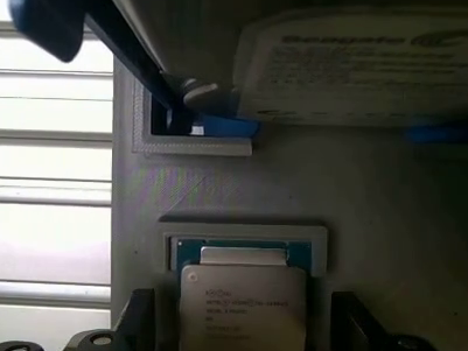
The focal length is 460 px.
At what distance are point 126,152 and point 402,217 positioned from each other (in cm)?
10.1

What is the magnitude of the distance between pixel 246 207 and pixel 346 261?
0.133ft

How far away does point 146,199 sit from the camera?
164mm

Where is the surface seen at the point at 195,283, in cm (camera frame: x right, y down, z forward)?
(-1.3, 3.6, 15.4)

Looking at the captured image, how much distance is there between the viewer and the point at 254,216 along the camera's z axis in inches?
6.49

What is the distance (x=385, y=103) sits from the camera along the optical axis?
0.322 ft

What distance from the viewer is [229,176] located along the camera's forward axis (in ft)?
0.54

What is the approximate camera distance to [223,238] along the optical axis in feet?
0.52

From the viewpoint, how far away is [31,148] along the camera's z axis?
6.64 inches

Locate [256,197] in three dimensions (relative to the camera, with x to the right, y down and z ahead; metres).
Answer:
(0.008, 0.008, 0.165)

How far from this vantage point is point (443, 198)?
167mm

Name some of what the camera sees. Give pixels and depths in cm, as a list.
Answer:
- cpu (244,317): 15.4 cm

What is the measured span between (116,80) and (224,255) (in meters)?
0.07

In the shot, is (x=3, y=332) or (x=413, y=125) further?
(x=3, y=332)

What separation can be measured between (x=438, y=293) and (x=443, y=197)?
35mm

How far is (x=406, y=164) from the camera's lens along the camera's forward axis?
16.6 cm
